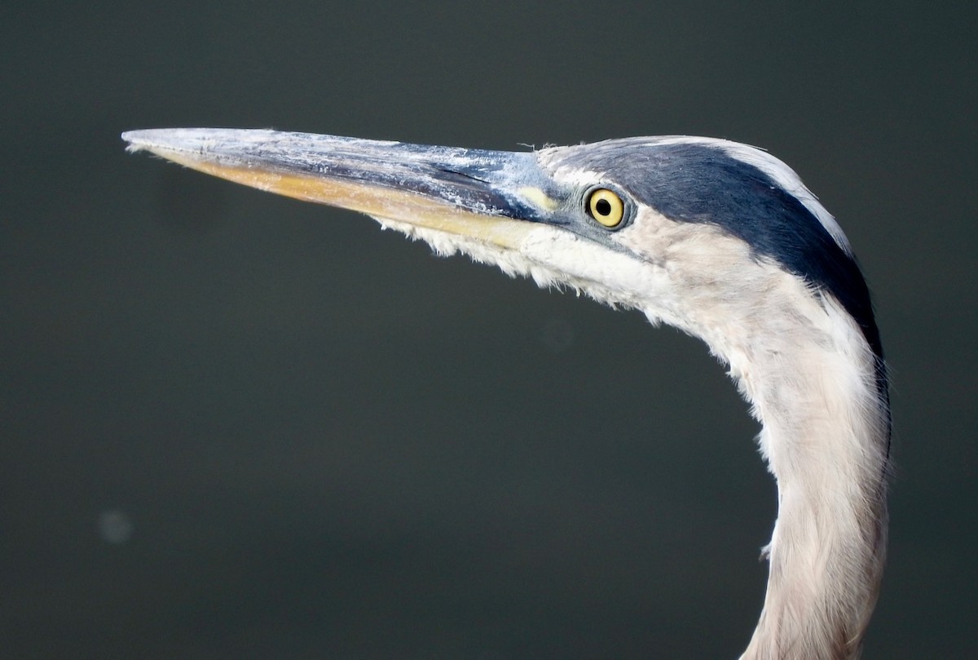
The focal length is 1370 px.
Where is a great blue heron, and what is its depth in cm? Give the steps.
Location: (680, 275)
Endpoints: (128, 135), (885, 463)
Apparent span = √((885 - 128)² + (463 - 135)²) = 825 px
True span ≈ 27.5 cm
Depth = focal length · true span / apparent span = 1370 · 27.5 / 825 = 45.7 cm
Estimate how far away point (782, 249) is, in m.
0.443
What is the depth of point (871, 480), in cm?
43.2
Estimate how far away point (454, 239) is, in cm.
50.3
